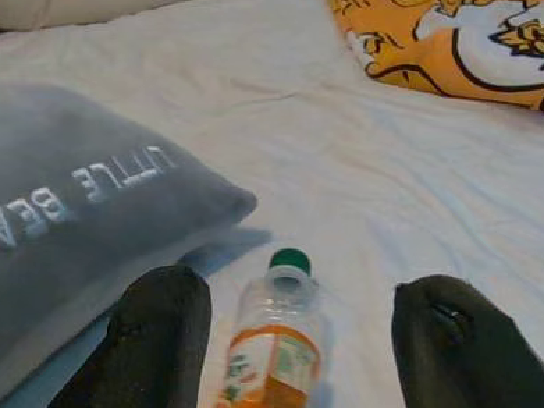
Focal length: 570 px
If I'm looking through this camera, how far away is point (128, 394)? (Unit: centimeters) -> 6.3
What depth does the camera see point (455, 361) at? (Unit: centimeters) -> 7.4
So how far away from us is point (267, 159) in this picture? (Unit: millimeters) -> 539
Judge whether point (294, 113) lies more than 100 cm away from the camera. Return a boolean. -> False
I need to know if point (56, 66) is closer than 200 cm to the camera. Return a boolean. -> True
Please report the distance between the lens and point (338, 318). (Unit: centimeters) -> 35.3
